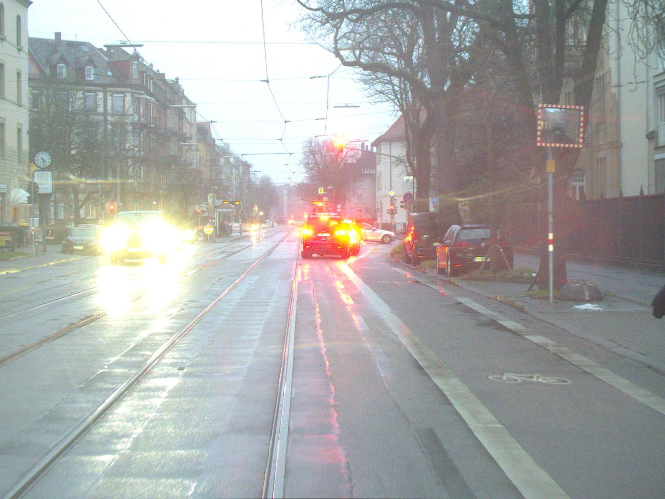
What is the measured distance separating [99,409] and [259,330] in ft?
24.9

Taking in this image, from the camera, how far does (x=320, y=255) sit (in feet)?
187

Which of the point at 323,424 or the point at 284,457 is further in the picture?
the point at 323,424

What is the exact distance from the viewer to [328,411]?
11.3m

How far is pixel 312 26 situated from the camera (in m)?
46.6

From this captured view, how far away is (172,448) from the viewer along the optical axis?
31.1ft

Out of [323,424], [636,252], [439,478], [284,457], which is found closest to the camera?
[439,478]

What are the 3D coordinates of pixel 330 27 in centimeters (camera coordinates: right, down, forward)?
(-8, -757, 4885)

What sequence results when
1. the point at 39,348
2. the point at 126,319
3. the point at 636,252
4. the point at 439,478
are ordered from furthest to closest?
the point at 636,252 > the point at 126,319 > the point at 39,348 > the point at 439,478

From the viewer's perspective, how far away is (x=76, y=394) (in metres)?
12.4

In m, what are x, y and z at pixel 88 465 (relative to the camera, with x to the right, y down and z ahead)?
(-1.54, 1.35, 8.99)

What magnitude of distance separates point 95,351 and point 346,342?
300 cm

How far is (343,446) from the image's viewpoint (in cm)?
957

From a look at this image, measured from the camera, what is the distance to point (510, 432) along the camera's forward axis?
1040cm

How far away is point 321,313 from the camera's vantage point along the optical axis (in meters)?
22.4

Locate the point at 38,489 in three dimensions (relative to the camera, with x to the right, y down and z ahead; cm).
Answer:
(-170, 138, 822)

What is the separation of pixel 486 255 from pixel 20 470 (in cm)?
2962

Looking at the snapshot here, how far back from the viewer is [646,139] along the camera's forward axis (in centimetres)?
6782

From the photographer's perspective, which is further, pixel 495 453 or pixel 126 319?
pixel 126 319

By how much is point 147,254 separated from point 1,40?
26570mm

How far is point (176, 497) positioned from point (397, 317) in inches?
554

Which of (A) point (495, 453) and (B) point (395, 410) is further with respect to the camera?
(B) point (395, 410)

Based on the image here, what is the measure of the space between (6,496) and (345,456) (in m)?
2.27
